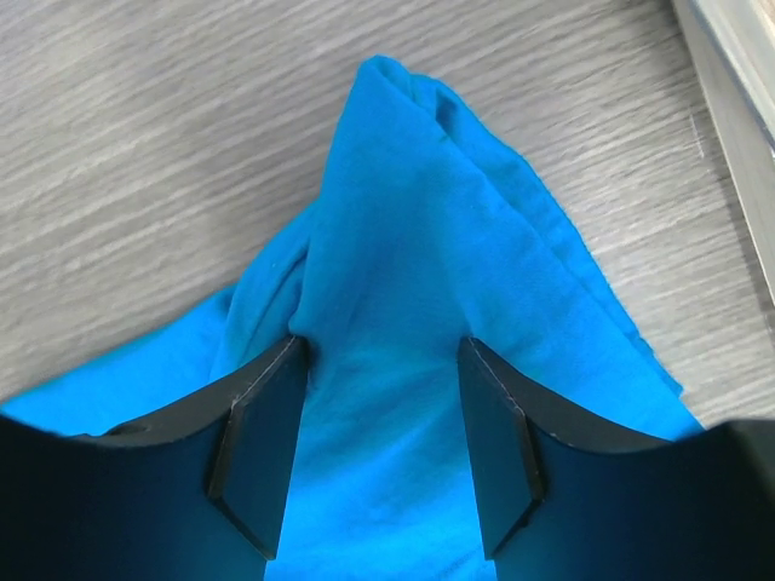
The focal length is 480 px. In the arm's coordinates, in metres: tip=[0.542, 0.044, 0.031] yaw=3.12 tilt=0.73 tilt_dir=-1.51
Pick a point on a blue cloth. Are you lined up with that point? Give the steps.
Blue cloth: pixel (431, 242)
Where the gripper would land if lowered straight down: (380, 347)
Offset right in the image ≈ 0.015 m
Offset up in the image ≈ 0.033 m
Image right, in the arm's axes = (cos(yaw), sin(yaw)) = (cos(3.12), sin(3.12)) = (-1.000, 0.022)
Image up, in the arm's axes = (-sin(yaw), cos(yaw)) = (-0.022, -1.000)
Move = offset right × image right + offset up × image up = 0.015 × (-1.000, 0.022) + 0.033 × (-0.022, -1.000) = (-0.016, -0.033) m
Target = tip + move = (0.542, 0.044) + (-0.016, -0.033) = (0.526, 0.011) m
Length of the move = √((-0.016)² + (-0.033)²) = 0.037 m
Lined up (within 0.02 m)? 0.037 ≥ 0.02, so no
